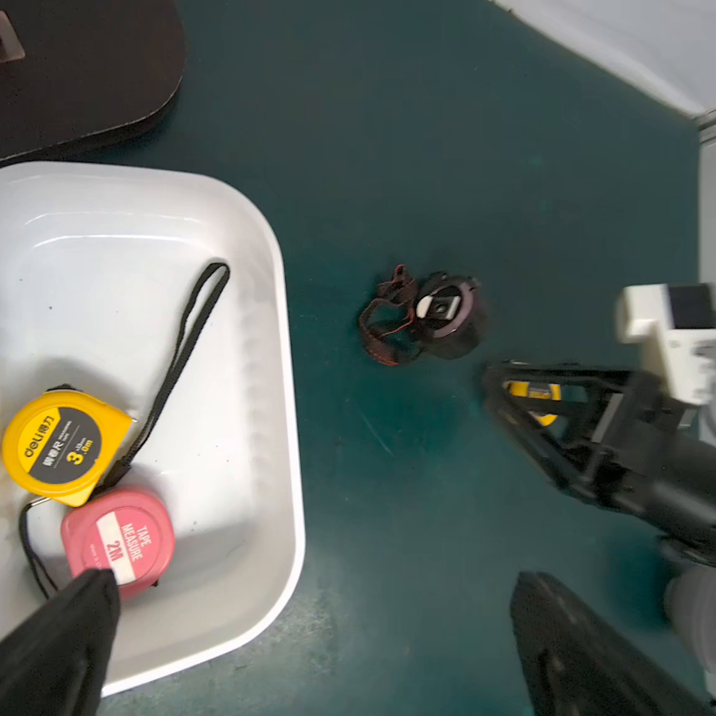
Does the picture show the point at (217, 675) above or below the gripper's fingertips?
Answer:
Below
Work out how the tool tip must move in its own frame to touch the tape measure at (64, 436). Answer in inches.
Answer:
Left: 5.5 in, down: 2.0 in, forward: 4.9 in
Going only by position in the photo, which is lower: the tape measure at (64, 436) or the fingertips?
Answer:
The fingertips
